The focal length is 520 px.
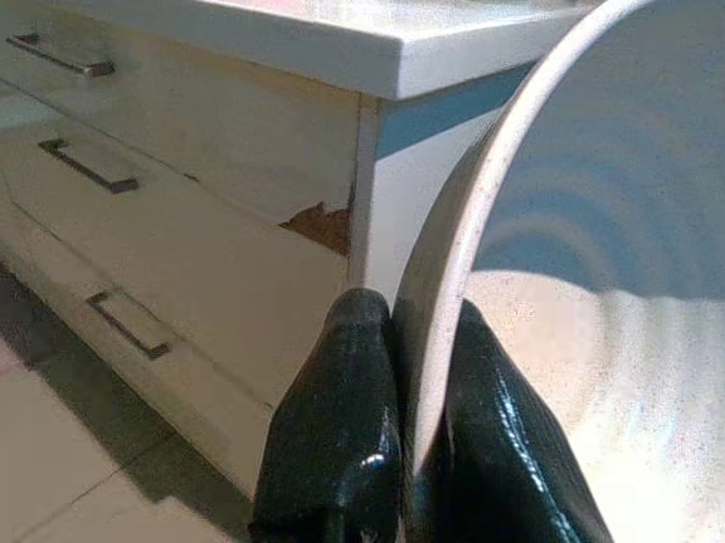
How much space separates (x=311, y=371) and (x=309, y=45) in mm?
310

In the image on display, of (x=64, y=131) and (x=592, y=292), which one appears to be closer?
(x=592, y=292)

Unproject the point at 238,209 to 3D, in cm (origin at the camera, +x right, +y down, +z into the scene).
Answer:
(-11.7, -5.8, 48.1)

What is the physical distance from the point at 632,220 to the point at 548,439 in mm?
106

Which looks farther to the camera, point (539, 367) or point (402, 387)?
point (539, 367)

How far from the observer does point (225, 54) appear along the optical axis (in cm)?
38.9

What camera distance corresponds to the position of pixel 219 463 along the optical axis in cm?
83.4

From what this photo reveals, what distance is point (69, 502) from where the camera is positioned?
85.0cm

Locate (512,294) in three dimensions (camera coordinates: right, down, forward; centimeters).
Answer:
(4.0, 0.6, 13.7)

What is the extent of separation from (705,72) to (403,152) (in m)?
0.270

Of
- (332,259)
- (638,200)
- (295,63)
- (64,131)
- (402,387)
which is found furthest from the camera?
(64,131)

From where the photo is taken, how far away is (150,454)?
0.928 m

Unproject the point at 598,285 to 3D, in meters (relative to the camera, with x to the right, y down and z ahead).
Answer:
(0.070, 0.004, 0.152)

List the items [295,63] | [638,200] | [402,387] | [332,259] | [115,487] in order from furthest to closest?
1. [115,487]
2. [332,259]
3. [295,63]
4. [638,200]
5. [402,387]

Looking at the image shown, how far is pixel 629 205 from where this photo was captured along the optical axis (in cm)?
14.2

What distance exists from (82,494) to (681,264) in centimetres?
98.3

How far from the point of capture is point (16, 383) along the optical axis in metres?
1.034

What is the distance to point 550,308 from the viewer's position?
146 millimetres

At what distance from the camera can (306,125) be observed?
373mm

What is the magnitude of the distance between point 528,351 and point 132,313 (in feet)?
2.476

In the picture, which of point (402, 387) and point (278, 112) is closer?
point (402, 387)

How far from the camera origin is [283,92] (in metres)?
0.371

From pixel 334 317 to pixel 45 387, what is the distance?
117.0 centimetres
